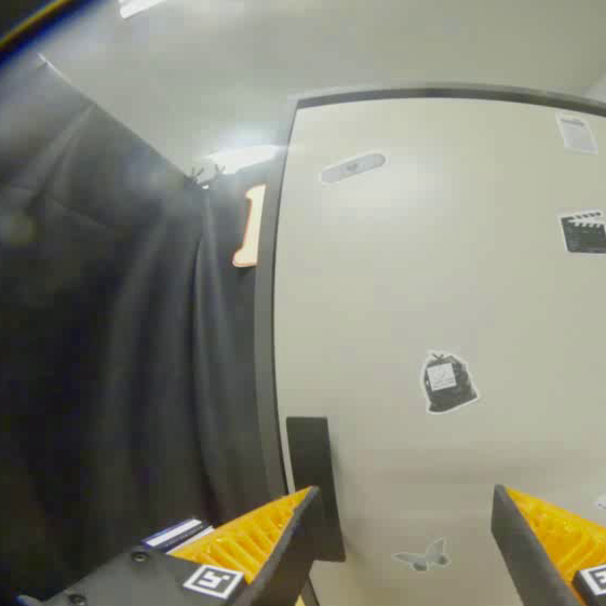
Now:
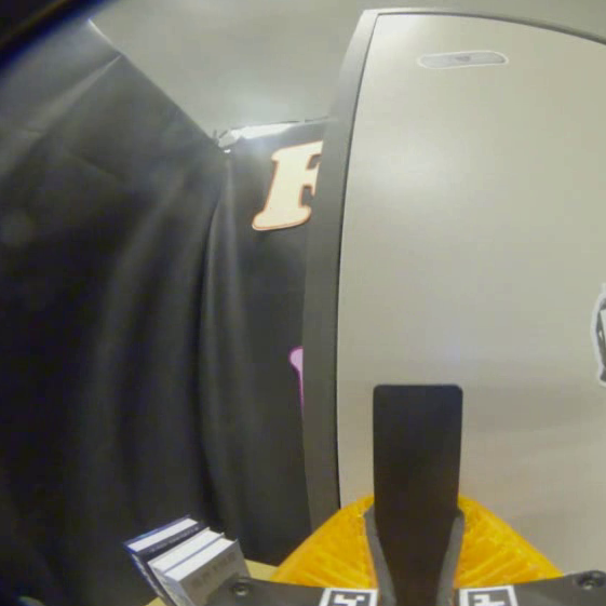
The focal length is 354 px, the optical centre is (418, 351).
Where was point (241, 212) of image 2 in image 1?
[222, 247]
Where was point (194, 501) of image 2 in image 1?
[198, 505]
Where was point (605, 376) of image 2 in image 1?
[432, 408]
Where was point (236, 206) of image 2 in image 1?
[217, 242]
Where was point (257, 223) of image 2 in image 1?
[236, 259]
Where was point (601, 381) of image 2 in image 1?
[429, 411]
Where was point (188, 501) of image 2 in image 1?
[193, 505]
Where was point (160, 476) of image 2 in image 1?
[167, 485]
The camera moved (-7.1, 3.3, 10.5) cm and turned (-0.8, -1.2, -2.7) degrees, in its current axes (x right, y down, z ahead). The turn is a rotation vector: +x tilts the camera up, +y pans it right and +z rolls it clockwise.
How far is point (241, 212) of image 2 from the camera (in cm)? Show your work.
Same point in image 1: (222, 247)
Lens distortion: too large to triangulate
Depth by eye ≈ 74.5 cm
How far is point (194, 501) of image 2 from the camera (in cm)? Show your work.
Same point in image 1: (198, 505)
Lens distortion: too large to triangulate
Depth by eye ≈ 62.2 cm
